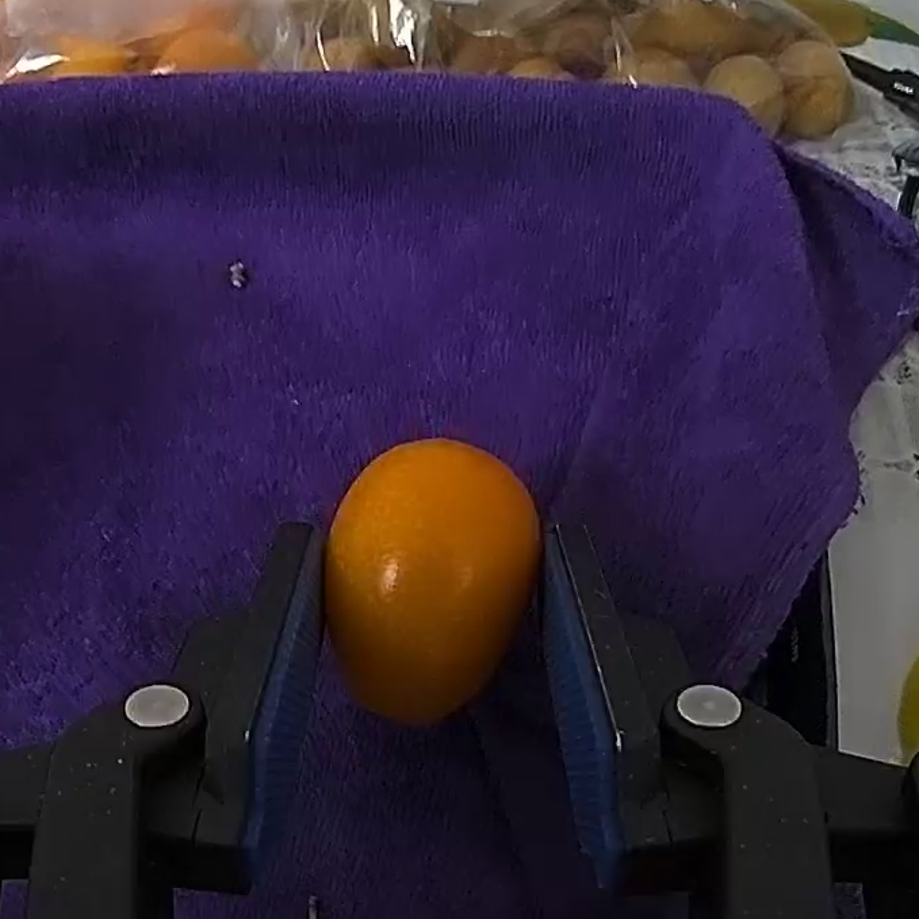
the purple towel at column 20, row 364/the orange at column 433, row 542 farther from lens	the purple towel
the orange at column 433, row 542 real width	2.8 cm
